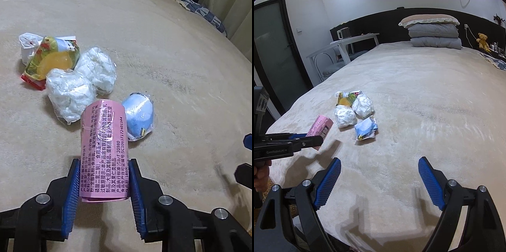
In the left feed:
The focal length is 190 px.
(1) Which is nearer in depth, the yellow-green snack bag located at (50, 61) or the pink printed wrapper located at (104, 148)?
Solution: The pink printed wrapper.
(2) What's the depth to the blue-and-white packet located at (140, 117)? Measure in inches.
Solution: 7.9 inches.
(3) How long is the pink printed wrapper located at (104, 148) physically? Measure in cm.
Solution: 6.2 centimetres.
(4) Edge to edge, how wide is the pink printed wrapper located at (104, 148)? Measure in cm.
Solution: 2.8 centimetres.
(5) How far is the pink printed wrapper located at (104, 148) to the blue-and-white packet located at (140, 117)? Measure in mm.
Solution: 104 millimetres.
